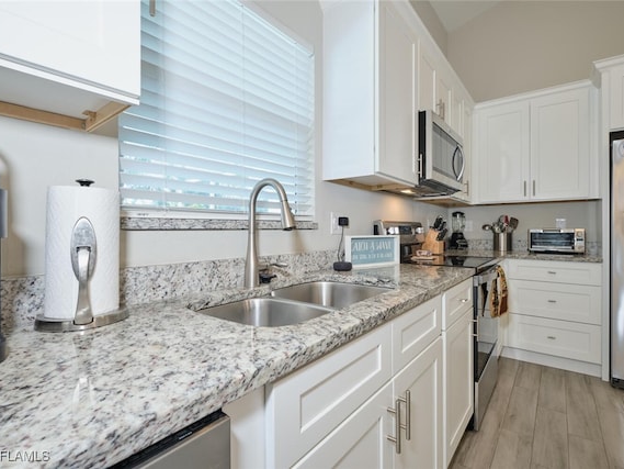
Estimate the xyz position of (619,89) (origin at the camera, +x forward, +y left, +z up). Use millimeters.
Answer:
(2097, -2189, 1029)

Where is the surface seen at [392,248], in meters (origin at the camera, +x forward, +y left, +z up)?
(2.01, -0.53, -0.10)

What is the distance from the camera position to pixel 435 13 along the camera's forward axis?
10.6 feet

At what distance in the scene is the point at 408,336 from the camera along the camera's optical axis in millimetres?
1030

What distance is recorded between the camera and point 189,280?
1.07m

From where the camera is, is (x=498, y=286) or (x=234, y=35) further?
(x=498, y=286)

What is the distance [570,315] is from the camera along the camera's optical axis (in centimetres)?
236

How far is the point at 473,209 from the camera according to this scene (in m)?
3.40

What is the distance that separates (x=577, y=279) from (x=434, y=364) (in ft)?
6.37

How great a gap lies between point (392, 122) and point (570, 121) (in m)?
2.11

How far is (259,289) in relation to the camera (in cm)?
116

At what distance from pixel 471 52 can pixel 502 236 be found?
2.11 meters

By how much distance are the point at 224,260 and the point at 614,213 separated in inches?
102

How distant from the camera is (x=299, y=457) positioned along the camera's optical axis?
61 centimetres

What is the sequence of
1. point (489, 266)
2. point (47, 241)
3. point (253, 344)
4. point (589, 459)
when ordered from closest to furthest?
1. point (253, 344)
2. point (47, 241)
3. point (589, 459)
4. point (489, 266)

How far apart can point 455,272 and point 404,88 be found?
41.2 inches

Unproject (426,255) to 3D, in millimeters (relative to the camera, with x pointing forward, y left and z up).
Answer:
(2196, -832, -153)

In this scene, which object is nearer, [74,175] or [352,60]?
[74,175]

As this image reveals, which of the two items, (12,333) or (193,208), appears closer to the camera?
(12,333)

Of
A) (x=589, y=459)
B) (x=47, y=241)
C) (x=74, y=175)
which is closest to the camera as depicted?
(x=47, y=241)

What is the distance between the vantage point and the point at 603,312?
2180 mm

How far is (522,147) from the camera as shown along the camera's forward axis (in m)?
2.81

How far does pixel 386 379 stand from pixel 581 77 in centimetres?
354
